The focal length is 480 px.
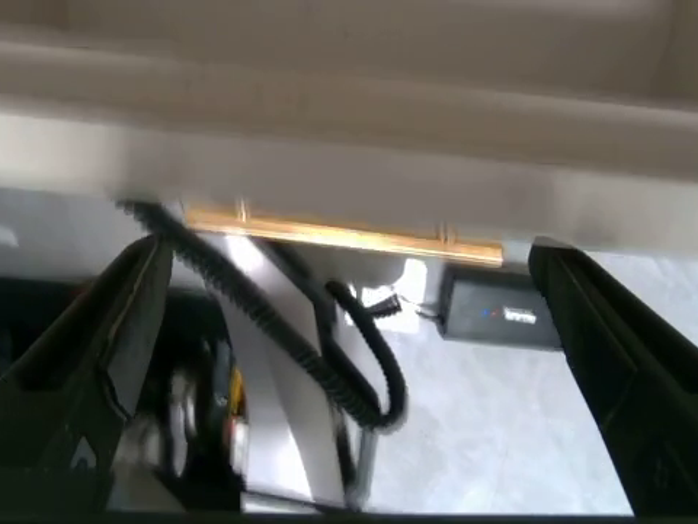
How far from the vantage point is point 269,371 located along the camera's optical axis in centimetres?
44.3

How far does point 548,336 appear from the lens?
2.249ft

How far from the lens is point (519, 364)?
0.726m

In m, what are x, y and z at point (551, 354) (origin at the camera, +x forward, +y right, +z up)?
(0.726, 0.300, -0.138)

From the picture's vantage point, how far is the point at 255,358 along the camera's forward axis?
0.436m

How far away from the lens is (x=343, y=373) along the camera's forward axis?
1.513 ft

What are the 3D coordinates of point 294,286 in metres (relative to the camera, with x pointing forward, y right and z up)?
(0.430, -0.050, -0.022)

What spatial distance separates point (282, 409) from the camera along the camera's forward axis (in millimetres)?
457

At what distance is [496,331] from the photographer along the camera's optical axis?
2.250 feet

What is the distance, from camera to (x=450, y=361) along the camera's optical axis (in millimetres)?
718

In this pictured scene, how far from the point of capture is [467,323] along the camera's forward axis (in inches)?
26.73

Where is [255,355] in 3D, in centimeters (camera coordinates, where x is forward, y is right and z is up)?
(43.5, -8.7, -8.7)
